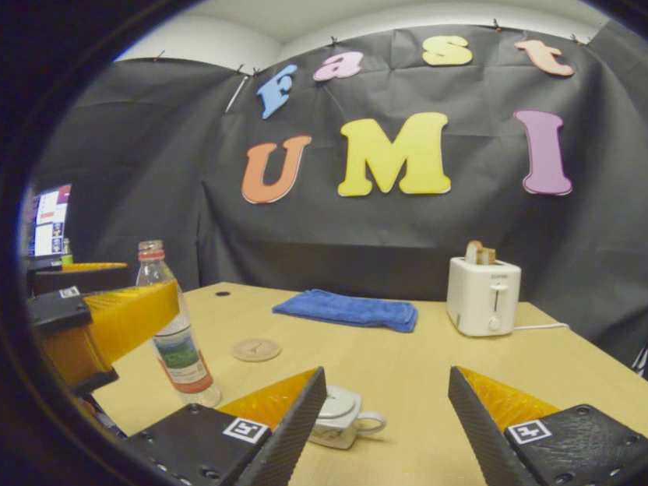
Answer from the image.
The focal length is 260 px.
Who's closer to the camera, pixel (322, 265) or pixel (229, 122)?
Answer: Pixel (322, 265)
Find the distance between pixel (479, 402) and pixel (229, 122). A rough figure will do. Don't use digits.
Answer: One hundred fifty-eight centimetres
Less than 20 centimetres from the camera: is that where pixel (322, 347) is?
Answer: No
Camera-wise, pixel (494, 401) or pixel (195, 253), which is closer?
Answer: Pixel (494, 401)
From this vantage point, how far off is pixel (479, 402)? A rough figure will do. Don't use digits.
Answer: Seven centimetres
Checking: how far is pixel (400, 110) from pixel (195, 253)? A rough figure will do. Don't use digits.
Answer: One hundred thirteen centimetres
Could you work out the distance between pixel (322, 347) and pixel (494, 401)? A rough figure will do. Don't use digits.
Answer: Thirty-eight centimetres
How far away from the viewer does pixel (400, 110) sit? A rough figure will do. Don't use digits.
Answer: Seventy centimetres
